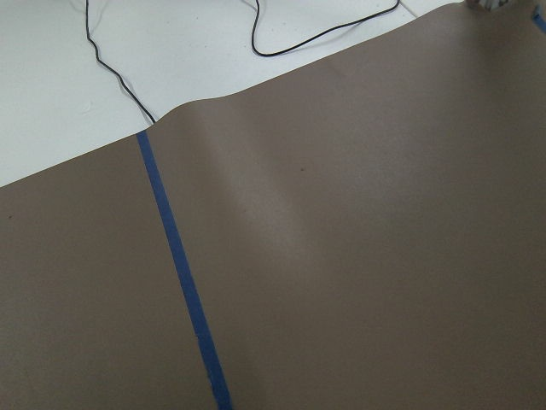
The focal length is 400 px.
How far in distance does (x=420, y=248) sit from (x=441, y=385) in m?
0.09

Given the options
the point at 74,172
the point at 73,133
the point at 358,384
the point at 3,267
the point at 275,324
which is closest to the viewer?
the point at 358,384

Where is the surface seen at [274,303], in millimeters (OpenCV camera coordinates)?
(1, 68, 281)

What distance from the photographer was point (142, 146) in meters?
0.38

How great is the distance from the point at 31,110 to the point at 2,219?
0.31 m

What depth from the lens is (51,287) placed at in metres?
0.31

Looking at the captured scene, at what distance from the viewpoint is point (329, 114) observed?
36.5cm

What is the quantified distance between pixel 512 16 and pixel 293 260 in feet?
1.11

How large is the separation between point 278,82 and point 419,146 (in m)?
0.15

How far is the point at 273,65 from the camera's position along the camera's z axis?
56.9 centimetres

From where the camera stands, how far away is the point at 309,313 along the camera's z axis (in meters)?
0.27

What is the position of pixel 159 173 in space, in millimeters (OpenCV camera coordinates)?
(-102, -30, 356)

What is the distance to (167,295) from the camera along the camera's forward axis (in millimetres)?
295

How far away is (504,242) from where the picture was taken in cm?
28.0

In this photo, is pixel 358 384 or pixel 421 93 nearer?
pixel 358 384

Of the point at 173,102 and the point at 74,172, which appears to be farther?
the point at 173,102

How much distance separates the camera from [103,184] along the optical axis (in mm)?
358

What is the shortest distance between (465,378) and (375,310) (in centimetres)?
6.5

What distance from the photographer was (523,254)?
274mm

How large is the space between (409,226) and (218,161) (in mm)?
170

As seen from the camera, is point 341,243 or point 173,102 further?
point 173,102

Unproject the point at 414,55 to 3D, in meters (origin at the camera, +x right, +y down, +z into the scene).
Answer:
(0.138, -0.149, 0.388)

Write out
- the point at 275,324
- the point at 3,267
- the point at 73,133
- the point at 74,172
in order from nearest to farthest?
the point at 275,324 → the point at 3,267 → the point at 74,172 → the point at 73,133
